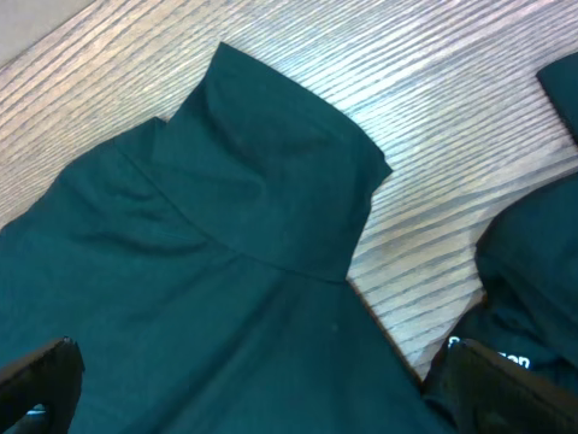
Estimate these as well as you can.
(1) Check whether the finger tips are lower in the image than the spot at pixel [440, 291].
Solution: Yes.
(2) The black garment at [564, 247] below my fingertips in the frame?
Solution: No.
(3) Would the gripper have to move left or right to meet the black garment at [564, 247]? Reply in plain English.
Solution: In this image, the black garment at [564, 247] sits on the gripper's right.
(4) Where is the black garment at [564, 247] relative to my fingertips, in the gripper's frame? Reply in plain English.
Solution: In gripper coordinates, the offset from the fingertips to the black garment at [564, 247] is 7.1 inches to the right, 1.7 inches down and 5.2 inches forward.
